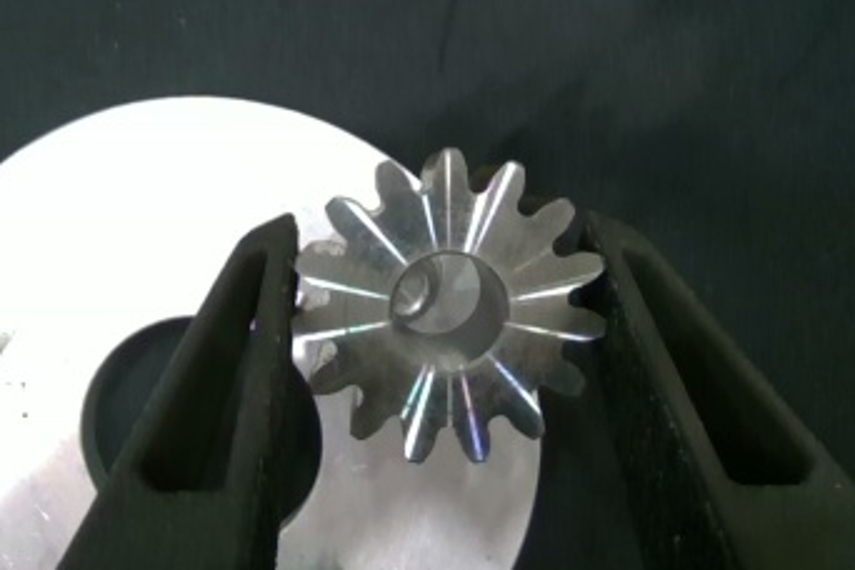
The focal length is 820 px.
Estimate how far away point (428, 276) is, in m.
0.106
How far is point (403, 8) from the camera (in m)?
0.159
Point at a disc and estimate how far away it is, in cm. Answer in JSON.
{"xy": [81, 248], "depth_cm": 16.2}
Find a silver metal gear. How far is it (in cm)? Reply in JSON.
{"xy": [436, 323], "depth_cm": 10.7}
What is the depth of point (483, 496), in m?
0.162
